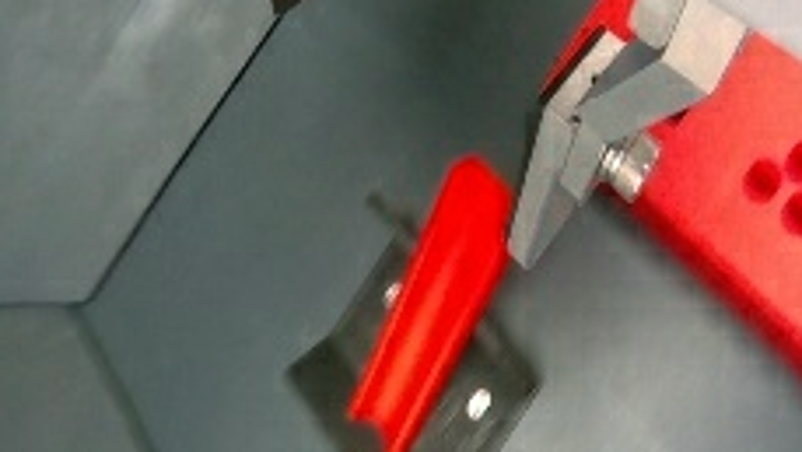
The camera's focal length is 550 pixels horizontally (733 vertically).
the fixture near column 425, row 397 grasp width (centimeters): 5
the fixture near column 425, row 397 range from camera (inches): 12
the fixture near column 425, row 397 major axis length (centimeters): 15
